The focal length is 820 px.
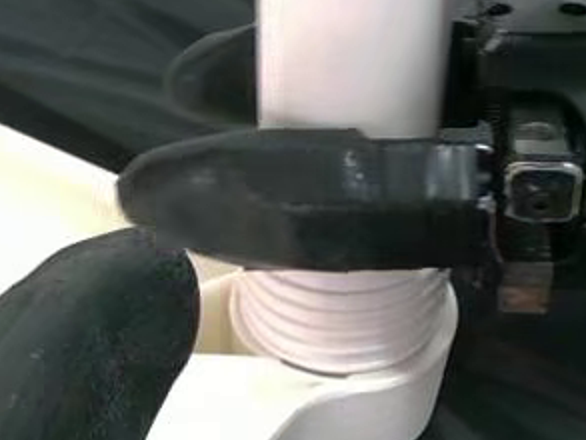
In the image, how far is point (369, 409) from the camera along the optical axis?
0.178m

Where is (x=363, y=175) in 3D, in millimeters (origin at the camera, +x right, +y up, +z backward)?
(11, 7, -131)

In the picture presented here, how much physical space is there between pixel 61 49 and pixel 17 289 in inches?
10.18

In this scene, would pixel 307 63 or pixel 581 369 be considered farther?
pixel 581 369

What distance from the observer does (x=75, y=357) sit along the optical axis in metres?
0.071

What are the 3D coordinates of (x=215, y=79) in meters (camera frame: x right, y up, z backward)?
(-0.017, 0.031, -0.182)

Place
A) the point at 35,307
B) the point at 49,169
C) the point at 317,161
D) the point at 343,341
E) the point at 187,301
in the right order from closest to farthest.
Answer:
the point at 35,307 < the point at 187,301 < the point at 317,161 < the point at 343,341 < the point at 49,169

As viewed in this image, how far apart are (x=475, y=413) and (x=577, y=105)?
97mm

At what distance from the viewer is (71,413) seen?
0.069 meters

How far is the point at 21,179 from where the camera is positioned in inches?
9.50

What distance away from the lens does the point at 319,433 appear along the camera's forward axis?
17.7 cm

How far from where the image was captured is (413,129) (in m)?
0.153

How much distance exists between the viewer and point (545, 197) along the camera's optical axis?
0.128 meters

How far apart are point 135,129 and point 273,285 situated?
0.422 feet

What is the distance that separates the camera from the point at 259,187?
13.6 centimetres

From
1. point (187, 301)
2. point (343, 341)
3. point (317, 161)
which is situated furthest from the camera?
point (343, 341)

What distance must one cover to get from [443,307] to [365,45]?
0.235 ft

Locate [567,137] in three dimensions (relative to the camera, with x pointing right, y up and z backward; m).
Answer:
(0.046, 0.014, -0.132)

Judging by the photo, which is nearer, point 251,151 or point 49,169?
point 251,151

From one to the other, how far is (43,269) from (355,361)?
102 mm

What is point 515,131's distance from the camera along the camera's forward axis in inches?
5.24

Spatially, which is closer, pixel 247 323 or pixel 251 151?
pixel 251 151
